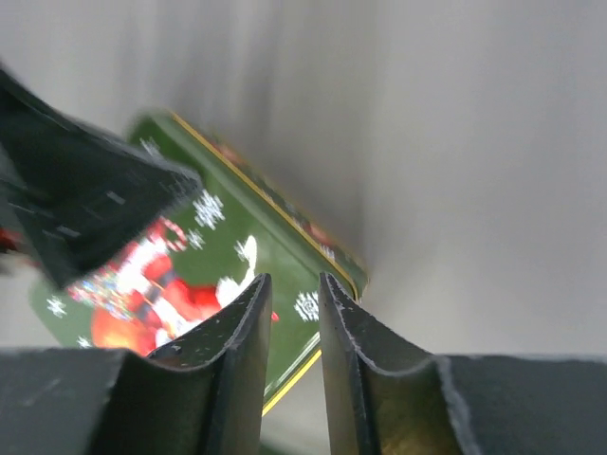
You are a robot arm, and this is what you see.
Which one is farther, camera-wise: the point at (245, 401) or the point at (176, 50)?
point at (176, 50)
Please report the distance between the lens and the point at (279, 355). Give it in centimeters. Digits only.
19.3
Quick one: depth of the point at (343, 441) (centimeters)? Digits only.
7.3
